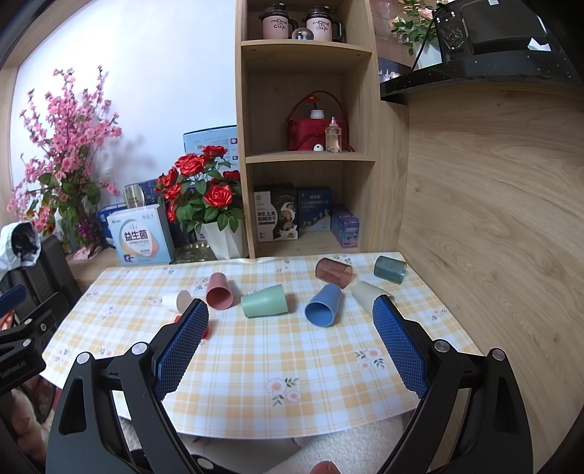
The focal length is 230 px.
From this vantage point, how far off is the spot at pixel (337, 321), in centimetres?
51.4 centimetres

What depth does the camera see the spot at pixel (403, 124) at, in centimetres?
60.0 centimetres

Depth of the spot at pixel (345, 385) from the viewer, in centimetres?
35.4 centimetres

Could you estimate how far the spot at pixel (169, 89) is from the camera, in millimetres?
772 millimetres

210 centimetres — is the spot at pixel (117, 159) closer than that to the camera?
yes

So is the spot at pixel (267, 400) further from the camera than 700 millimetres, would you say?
no

